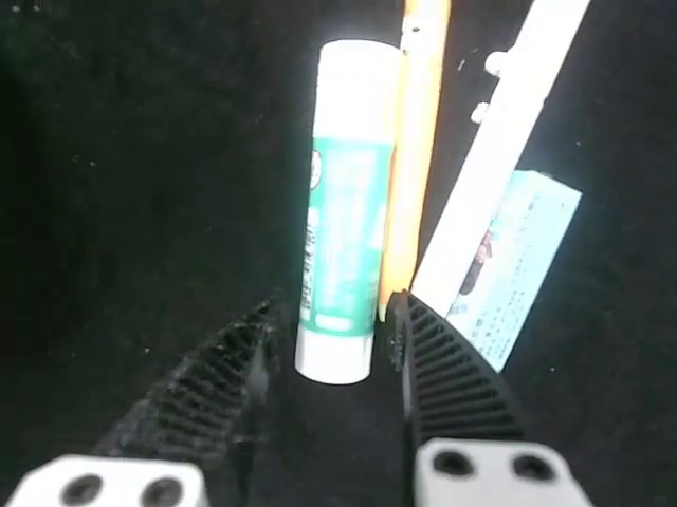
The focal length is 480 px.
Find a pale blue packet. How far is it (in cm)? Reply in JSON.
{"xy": [517, 264], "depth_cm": 12.2}
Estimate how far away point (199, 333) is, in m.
0.138
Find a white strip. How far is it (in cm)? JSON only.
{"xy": [507, 136], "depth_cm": 12.0}
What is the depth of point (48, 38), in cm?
12.1
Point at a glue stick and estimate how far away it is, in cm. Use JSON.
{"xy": [345, 212], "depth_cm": 11.9}
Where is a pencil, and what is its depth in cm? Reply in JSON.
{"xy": [418, 126], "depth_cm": 12.2}
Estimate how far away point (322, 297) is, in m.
0.124
